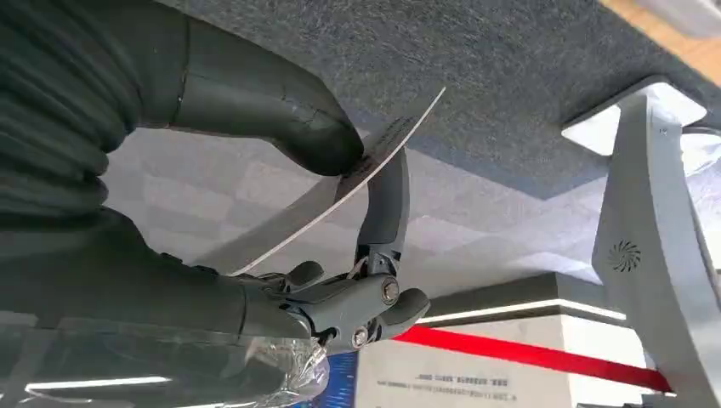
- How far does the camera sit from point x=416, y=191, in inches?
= 76.6
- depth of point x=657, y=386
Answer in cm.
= 91.8
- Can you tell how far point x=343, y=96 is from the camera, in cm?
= 131.4
